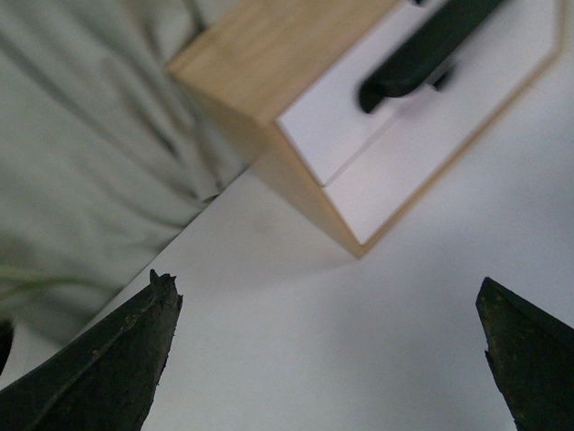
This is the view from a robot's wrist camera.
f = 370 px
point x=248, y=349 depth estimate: 40.2 cm.
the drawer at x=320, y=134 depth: 29.3 cm.
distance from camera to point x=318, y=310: 38.3 cm.
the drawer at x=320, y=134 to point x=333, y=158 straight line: 3.0 cm.
